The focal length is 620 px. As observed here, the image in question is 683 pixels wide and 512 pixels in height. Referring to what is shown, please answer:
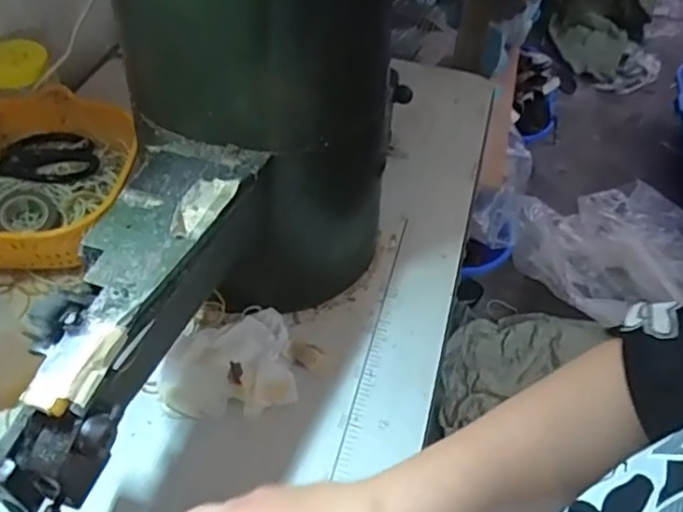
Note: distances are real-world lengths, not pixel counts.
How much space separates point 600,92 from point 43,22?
1765 mm

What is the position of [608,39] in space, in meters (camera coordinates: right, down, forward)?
(0.936, -0.758, 2.166)

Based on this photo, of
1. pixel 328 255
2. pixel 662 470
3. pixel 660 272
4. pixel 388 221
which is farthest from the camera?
pixel 660 272

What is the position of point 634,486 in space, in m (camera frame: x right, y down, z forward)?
(0.125, 0.098, 0.263)

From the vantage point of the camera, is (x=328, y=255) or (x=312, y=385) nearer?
(x=312, y=385)

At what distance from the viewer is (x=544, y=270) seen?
1.548 metres

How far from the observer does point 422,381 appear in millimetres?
540

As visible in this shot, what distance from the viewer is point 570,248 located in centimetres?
159.7

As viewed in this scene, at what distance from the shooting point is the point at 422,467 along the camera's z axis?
35.9cm

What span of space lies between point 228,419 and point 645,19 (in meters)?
2.236

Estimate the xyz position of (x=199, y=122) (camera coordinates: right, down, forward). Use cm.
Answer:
(-10.0, -9.4, 43.6)

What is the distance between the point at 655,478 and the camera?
25.5 centimetres

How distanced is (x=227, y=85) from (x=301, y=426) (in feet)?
0.909

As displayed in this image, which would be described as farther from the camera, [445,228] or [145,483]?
[445,228]

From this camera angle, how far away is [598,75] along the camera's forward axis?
2.062m

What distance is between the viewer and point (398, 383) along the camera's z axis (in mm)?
538

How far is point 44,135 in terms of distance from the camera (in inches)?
25.86

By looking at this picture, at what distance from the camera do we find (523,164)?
1.462m

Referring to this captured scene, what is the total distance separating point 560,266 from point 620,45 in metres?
1.046

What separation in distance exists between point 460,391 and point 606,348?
101.2 cm

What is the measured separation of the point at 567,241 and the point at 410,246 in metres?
1.093

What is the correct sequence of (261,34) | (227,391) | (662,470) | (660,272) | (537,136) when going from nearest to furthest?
(662,470) → (261,34) → (227,391) → (660,272) → (537,136)

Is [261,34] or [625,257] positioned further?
[625,257]
